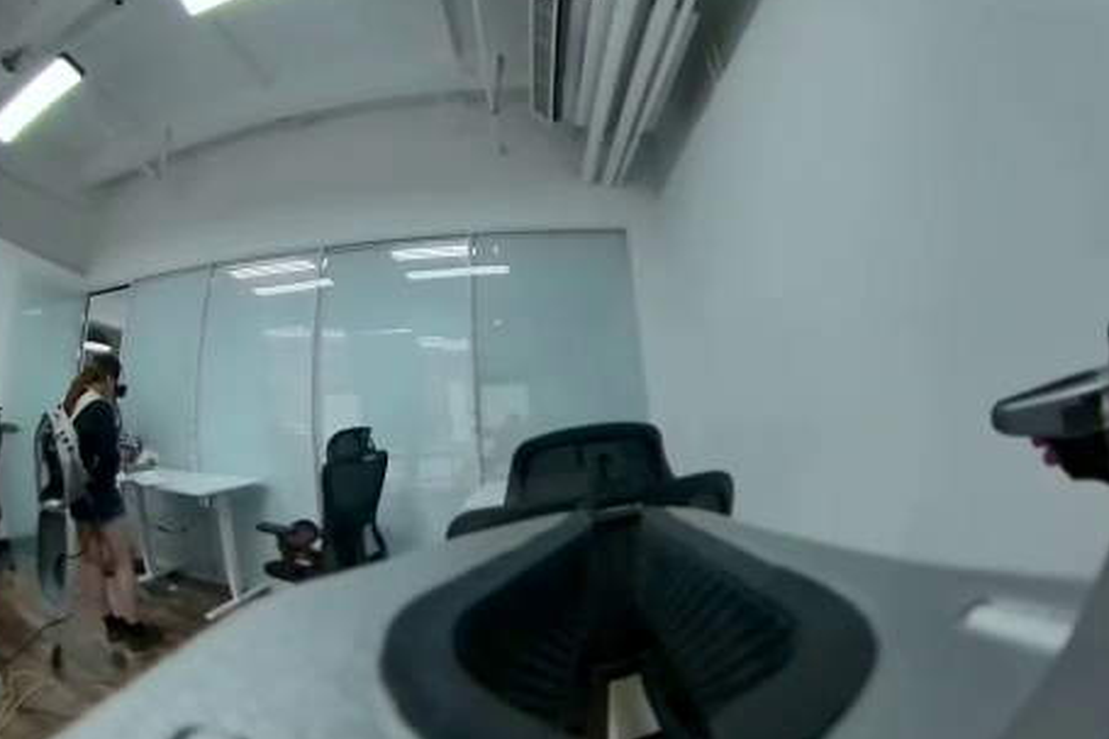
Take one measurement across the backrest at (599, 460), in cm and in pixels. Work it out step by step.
Real size ~ 28.9 cm
Edge pixels: (510, 475), (662, 450)
Apparent size = sqrt((662 - 510)**2 + (475 - 450)**2) = 154 px
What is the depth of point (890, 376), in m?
0.85
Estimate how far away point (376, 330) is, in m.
2.09
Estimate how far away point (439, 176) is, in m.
2.33
